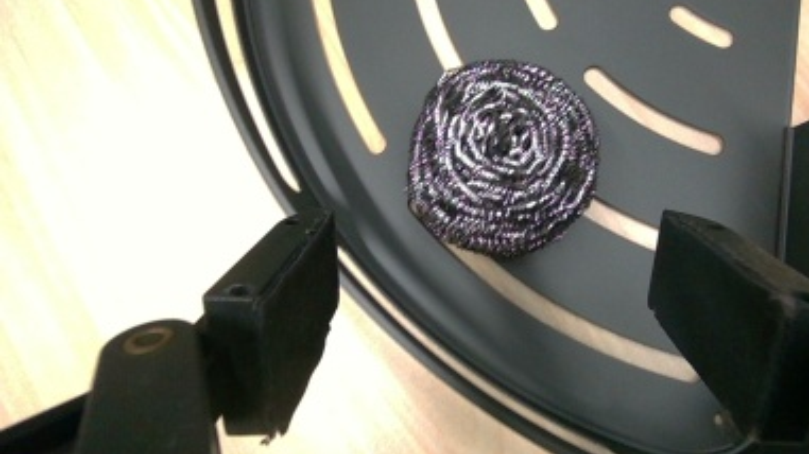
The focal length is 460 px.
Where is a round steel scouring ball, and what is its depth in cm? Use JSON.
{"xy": [504, 147], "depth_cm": 13.3}
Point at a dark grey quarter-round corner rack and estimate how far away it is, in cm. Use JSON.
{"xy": [589, 397], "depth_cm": 16.2}
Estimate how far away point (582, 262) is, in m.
0.168
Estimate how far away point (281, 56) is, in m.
0.180
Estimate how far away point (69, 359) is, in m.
0.175
